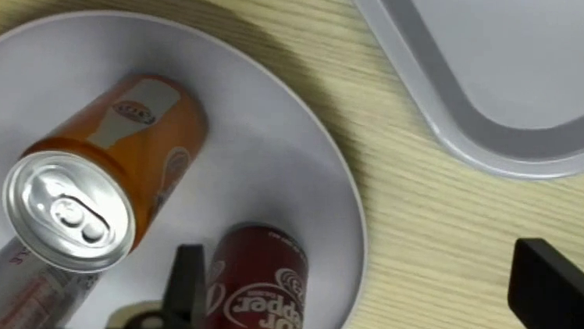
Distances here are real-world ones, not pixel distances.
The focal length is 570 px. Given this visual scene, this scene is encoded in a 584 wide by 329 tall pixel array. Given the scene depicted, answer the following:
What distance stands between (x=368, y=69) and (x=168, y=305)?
0.618ft

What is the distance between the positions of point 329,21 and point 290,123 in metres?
0.052

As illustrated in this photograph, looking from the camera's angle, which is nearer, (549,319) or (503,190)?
(549,319)

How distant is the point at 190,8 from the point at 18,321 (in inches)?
7.07

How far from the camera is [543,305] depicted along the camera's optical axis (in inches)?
5.80

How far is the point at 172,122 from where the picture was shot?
25.8 cm

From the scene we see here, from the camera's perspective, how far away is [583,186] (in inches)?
11.50

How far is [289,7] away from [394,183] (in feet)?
0.344

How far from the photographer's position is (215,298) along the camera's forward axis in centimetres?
27.0

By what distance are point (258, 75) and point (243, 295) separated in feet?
0.348

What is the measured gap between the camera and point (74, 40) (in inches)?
11.14

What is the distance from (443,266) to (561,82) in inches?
4.45

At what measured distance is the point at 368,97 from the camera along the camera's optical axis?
288mm

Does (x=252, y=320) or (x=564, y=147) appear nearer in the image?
(x=252, y=320)

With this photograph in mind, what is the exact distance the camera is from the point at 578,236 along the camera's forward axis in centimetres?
30.4

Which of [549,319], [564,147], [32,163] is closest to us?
[549,319]

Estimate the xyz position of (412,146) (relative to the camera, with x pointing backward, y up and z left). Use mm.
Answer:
(-296, 9, -60)

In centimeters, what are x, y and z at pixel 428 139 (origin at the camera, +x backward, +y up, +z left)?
(-29.3, 1.2, -6.7)

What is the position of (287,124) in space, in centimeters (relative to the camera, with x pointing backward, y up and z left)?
(-29.3, 2.0, 0.3)

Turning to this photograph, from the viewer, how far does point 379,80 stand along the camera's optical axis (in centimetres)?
28.4

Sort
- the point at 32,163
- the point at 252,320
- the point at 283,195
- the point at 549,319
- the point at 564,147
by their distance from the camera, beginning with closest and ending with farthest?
1. the point at 549,319
2. the point at 32,163
3. the point at 252,320
4. the point at 564,147
5. the point at 283,195

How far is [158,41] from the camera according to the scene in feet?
0.917
